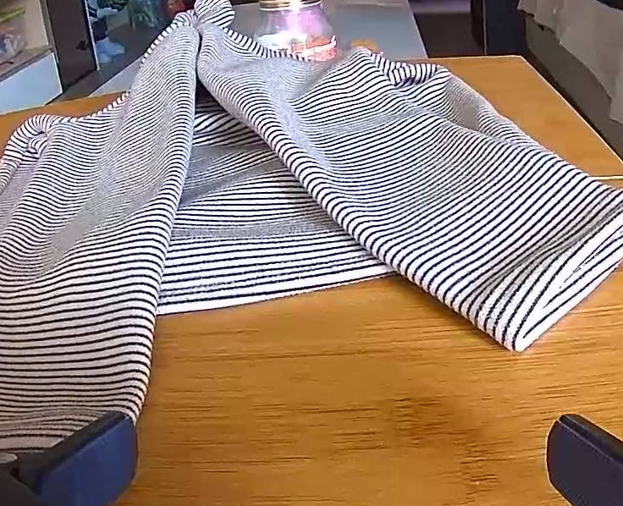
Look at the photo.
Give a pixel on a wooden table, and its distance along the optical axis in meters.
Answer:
<376, 374>, 0.200 m
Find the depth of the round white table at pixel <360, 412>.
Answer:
Not in frame.
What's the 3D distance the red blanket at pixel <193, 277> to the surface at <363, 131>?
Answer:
Red blanket not found.
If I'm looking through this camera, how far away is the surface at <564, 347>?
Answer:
0.200 m.
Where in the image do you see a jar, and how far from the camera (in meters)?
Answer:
<300, 27>, 0.831 m
